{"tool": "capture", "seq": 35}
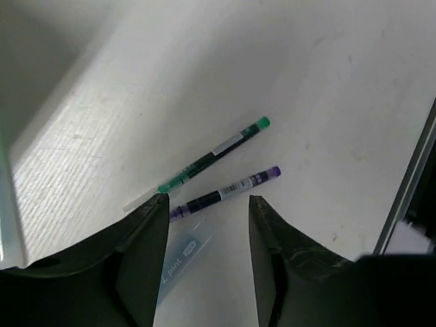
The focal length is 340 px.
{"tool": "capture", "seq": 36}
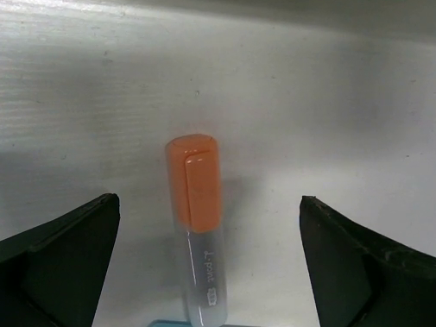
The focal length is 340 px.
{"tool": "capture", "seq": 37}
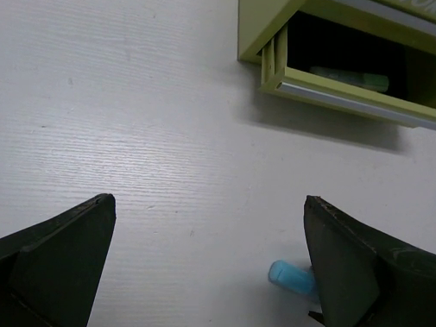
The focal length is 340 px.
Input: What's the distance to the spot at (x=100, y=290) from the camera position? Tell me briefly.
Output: The camera is 11.8 inches from the spot at (x=100, y=290).
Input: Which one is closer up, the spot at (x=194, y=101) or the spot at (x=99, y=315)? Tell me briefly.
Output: The spot at (x=99, y=315) is in front.
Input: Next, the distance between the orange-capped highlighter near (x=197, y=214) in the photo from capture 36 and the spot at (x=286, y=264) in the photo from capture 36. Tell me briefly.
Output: About 3.6 inches, straight-line.
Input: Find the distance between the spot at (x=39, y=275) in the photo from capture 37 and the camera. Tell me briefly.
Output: Depth: 3.5 inches.
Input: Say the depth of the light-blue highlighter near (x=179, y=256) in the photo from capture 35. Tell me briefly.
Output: 10.3 inches or so.
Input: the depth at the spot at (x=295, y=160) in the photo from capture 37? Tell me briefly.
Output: The camera is 15.8 inches from the spot at (x=295, y=160) in the photo from capture 37.
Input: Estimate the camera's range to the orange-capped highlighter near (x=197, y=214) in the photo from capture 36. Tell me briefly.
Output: Roughly 6.3 inches.
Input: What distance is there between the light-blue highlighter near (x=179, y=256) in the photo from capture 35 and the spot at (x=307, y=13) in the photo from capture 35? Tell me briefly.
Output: About 9.9 inches apart.
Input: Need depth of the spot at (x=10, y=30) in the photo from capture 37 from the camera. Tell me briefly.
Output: Somewhere near 12.5 inches.
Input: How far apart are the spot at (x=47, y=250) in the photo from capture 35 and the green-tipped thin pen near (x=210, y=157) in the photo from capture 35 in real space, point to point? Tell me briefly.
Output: They're about 5.5 inches apart.
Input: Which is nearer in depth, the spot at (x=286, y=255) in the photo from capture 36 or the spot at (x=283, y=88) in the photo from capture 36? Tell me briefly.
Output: The spot at (x=283, y=88) in the photo from capture 36, I think.
